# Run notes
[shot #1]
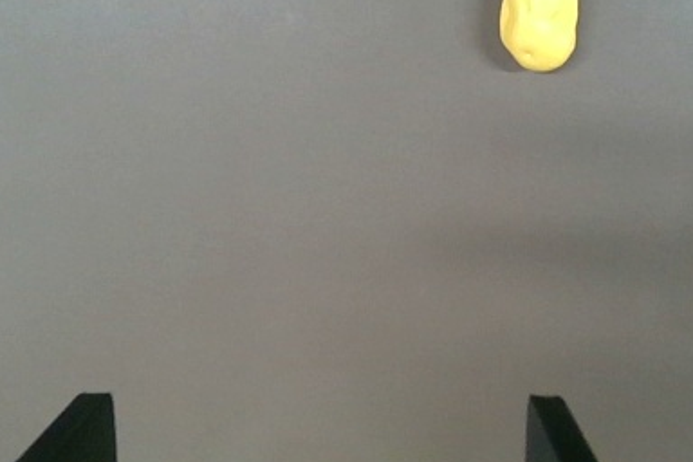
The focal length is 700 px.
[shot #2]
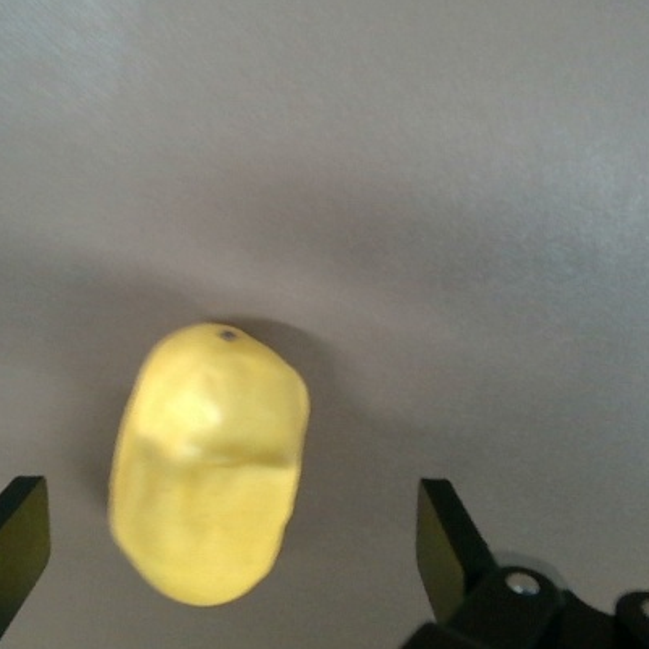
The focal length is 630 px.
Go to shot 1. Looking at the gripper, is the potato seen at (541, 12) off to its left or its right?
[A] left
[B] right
[B] right
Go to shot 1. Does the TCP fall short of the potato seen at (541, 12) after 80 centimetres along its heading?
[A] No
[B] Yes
[A] No
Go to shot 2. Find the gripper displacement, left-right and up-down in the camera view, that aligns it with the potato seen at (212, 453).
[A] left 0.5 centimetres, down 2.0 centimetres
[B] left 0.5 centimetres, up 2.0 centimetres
[B] left 0.5 centimetres, up 2.0 centimetres
